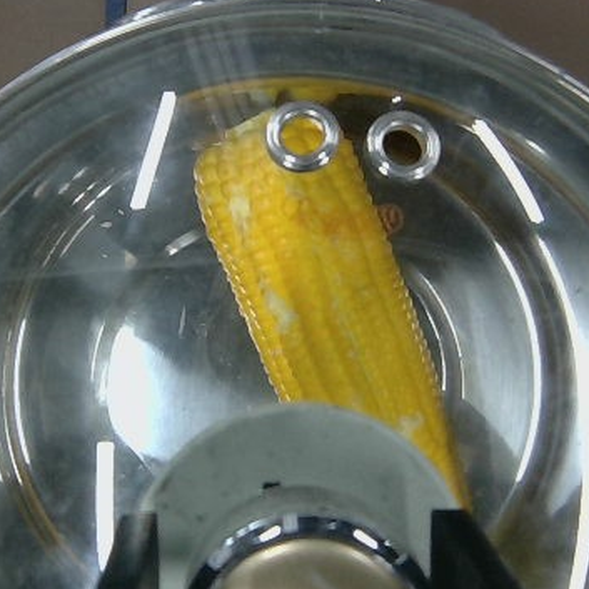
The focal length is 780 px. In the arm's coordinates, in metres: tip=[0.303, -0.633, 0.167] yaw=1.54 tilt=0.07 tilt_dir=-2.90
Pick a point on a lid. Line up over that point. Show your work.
Lid: at (37, 331)
Spot straight below the gripper: (292, 551)
Error right in the image ~ -0.080 m
Error up in the image ~ 0.035 m
Image right, in the arm's axes = (cos(yaw), sin(yaw)) = (cos(1.54), sin(1.54)) = (0.031, 1.000)
Image up, in the arm's axes = (-sin(yaw), cos(yaw)) = (-1.000, 0.031)
Move = error right * image right + error up * image up = -0.080 * (0.031, 1.000) + 0.035 * (-1.000, 0.031) = (-0.037, -0.079) m
Goal = tip + move = (0.303, -0.633) + (-0.037, -0.079) = (0.266, -0.712) m
Length of the move = sqrt((-0.037)**2 + (-0.079)**2) = 0.087 m
Lined up already (within 0.02 m)? 0.087 >= 0.02, so no
